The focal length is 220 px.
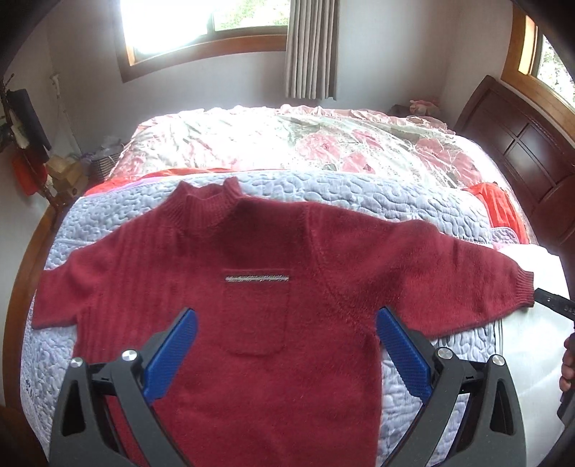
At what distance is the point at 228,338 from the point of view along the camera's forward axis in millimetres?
254

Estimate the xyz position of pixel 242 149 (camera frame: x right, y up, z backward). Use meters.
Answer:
(-0.183, 0.391, -0.834)

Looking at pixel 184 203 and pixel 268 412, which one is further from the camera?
pixel 184 203

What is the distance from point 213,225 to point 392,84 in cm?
168.5

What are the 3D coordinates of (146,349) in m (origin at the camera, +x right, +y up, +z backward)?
(-0.061, -0.046, -0.073)

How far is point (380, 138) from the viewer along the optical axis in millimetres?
848

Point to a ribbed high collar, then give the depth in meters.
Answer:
(212, 201), 0.322 meters

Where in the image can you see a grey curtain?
[311, 46]

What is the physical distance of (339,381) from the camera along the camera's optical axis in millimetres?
219

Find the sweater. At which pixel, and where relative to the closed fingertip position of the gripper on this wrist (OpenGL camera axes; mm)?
(259,287), offset (-36, -23, -154)

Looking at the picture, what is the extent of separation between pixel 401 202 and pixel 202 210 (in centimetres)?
31.5

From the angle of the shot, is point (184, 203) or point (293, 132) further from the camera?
point (293, 132)

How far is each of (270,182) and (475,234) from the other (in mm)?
372

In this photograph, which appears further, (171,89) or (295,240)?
(171,89)

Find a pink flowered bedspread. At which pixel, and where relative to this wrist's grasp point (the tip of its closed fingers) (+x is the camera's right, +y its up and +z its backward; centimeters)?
(288, 136), offset (0.5, 50.5, -74.5)

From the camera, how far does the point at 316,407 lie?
20.6cm

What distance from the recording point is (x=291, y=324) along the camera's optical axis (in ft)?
0.852

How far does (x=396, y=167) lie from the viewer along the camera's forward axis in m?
0.752

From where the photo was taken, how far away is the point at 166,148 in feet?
2.826

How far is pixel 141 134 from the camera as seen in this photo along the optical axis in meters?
0.947

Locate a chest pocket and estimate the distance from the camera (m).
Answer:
(257,312), 0.270 m

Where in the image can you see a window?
(201, 21)

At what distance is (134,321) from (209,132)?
940 millimetres
